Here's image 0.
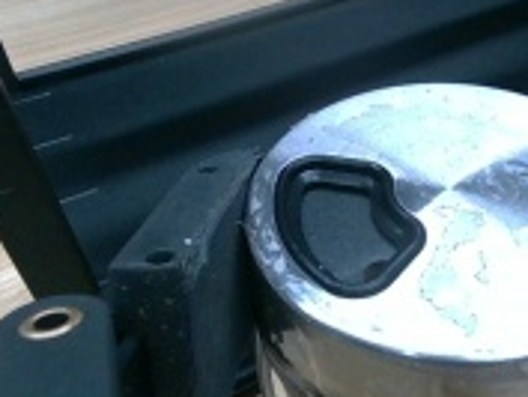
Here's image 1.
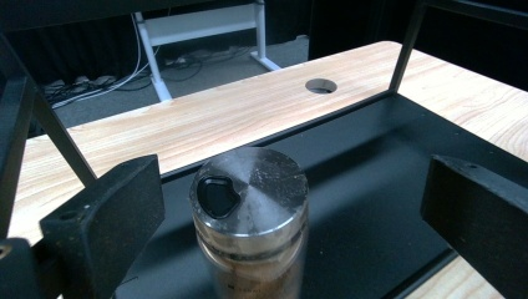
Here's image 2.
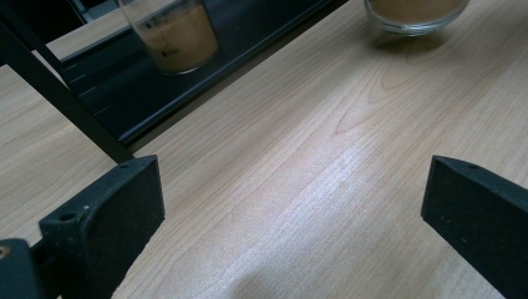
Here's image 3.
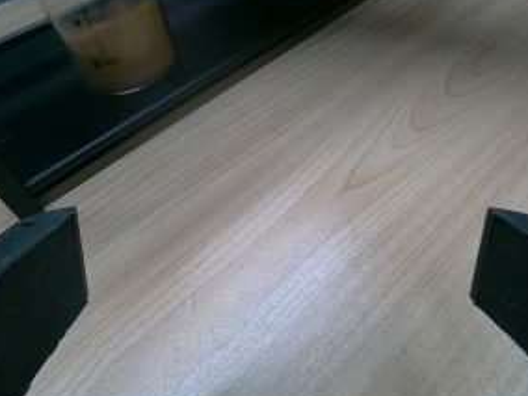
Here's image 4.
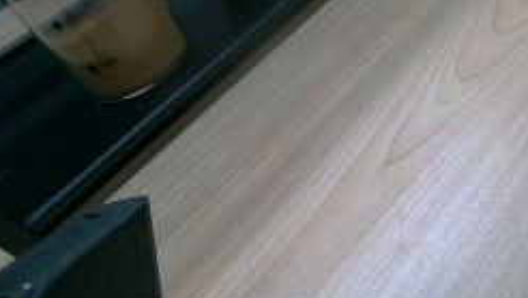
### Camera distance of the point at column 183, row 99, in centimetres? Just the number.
18.6

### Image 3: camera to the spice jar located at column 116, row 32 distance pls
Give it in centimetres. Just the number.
16.8

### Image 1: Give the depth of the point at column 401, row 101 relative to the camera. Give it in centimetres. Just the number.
34.8

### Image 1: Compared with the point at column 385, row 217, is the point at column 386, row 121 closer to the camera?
No.

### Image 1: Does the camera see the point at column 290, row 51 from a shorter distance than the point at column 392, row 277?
No.

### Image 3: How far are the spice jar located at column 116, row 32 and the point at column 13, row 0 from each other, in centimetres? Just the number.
31.4

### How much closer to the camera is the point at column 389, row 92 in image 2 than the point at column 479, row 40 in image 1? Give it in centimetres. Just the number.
54.5

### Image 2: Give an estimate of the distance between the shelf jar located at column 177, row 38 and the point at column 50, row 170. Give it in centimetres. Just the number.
11.5

